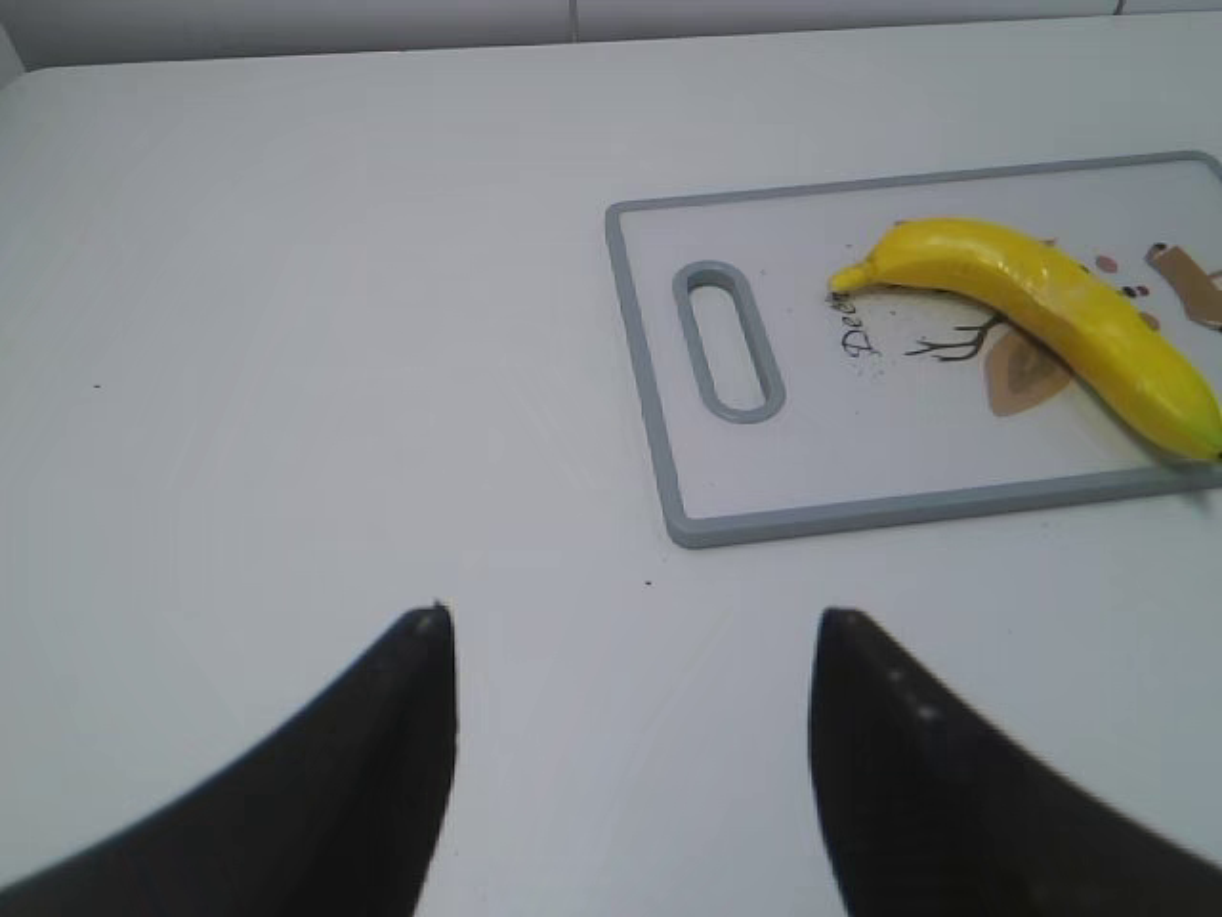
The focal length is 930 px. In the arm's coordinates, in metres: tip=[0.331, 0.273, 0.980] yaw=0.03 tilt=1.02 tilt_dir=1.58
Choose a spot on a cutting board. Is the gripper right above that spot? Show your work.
Cutting board: pixel (854, 430)
Where the gripper would land: below the image
Error right in the image ≈ 0.111 m
Error up in the image ≈ 0.218 m
Image right, in the arm's axes = (cos(yaw), sin(yaw)) = (cos(0.03), sin(0.03)) = (1.000, 0.030)
Image up, in the arm's axes = (-sin(yaw), cos(yaw)) = (-0.030, 1.000)
Move = error right × image right + error up × image up = 0.111 × (1.000, 0.030) + 0.218 × (-0.030, 1.000) = (0.104, 0.221) m
New position = tip + move = (0.331, 0.273) + (0.104, 0.221) = (0.435, 0.494) m
Length of the move = √(0.104² + 0.221²) = 0.244 m
Lined up (within 0.02 m)? 0.244 ≥ 0.02, so no
